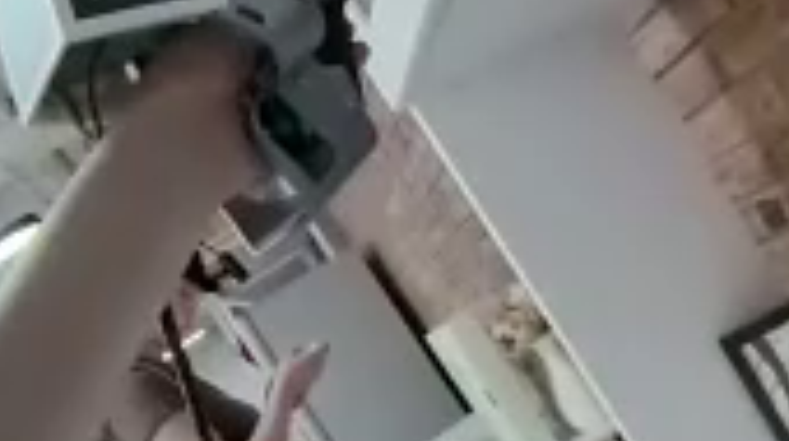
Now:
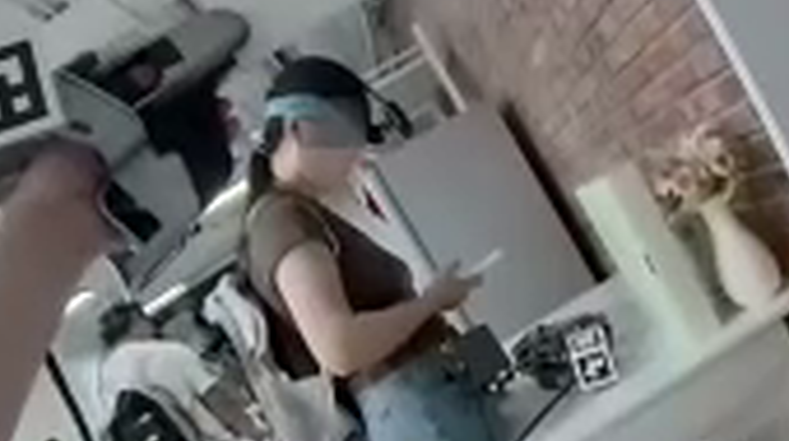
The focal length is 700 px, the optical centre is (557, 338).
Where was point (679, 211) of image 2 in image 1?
[515, 350]
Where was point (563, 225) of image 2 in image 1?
[428, 360]
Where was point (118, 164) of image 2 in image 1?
moved
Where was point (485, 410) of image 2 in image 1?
out of view
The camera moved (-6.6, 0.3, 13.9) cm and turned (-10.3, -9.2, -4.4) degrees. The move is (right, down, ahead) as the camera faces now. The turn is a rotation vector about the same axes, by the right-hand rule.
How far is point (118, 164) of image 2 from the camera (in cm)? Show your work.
In image 1: it moved, so can't triangulate
Depth by eye ≈ 34.0 cm
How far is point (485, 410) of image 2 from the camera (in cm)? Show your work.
In image 1: out of view, so can't triangulate
Depth by eye ≈ 122.5 cm
